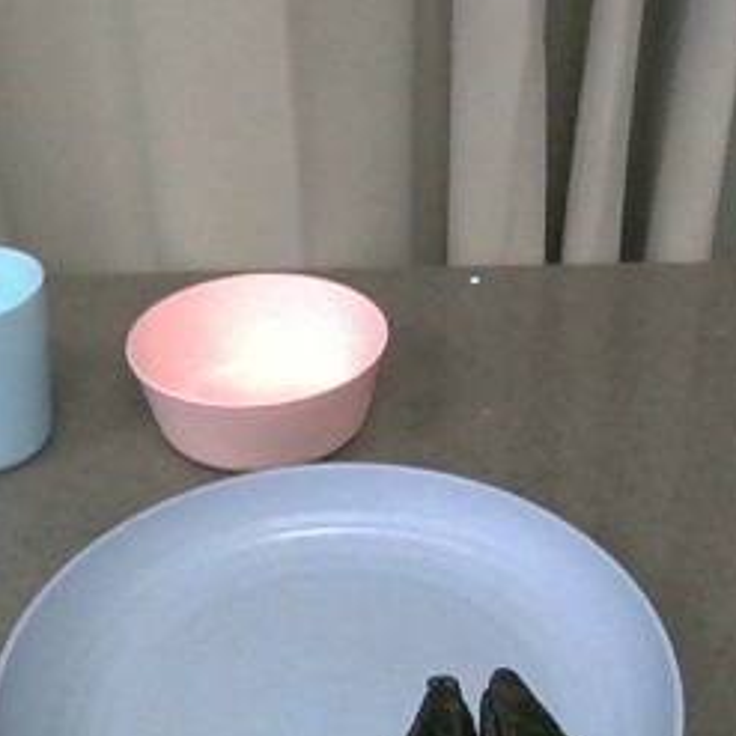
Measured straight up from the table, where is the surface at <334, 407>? Its height is 3.4 cm.
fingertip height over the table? The drop is 23.1 cm.
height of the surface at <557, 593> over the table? It's 1.8 cm up.
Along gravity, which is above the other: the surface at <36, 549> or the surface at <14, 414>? It's the surface at <14, 414>.
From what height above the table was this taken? It's 30.5 cm up.
